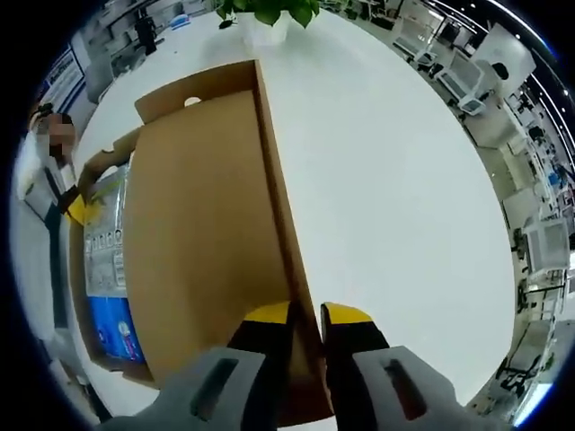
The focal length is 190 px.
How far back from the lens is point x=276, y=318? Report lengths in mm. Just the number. 90
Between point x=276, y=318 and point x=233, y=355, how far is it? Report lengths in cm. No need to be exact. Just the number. 4
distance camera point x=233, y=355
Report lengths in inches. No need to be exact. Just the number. 2
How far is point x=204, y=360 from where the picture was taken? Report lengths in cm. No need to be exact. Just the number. 5
